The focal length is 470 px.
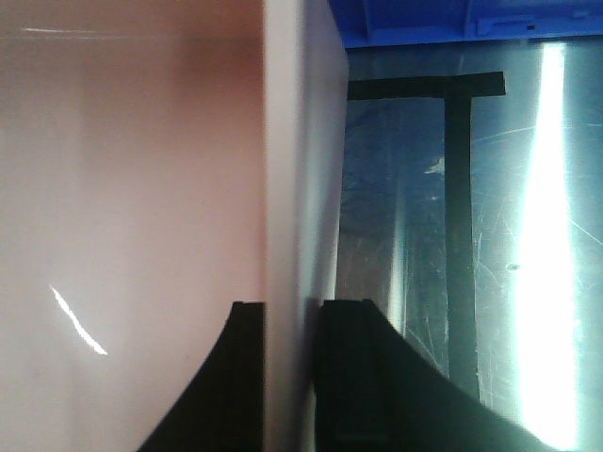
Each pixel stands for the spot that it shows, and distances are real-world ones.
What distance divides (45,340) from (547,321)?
255 millimetres

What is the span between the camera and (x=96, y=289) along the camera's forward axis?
18.9 centimetres

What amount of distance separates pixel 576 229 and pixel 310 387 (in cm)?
24.7

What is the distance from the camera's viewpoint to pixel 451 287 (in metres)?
0.281

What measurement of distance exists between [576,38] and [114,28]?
0.962 ft

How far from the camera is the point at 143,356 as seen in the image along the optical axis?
18.7 cm

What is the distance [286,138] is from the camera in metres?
0.076

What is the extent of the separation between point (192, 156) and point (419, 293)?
16.8cm

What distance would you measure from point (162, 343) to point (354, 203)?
164mm

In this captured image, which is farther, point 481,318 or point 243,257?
point 481,318

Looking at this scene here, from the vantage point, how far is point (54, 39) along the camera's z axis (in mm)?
197

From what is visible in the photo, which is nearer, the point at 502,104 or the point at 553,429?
the point at 553,429

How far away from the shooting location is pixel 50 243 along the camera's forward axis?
19.2cm

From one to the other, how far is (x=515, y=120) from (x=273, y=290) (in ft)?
0.926

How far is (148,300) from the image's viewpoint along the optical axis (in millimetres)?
186

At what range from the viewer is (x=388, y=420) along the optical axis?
2.80 inches

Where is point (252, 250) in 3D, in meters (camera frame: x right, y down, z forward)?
(-0.019, 0.016, 0.183)

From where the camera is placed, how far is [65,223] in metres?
0.190

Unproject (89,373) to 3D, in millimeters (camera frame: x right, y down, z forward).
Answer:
(-86, 67, 192)

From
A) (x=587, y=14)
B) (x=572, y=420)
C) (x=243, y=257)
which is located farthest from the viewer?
(x=587, y=14)

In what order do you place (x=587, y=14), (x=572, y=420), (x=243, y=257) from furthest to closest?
(x=587, y=14) > (x=572, y=420) > (x=243, y=257)

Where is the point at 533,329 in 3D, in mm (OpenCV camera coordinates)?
(132, 67, 265)

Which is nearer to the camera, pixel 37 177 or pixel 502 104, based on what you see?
pixel 37 177
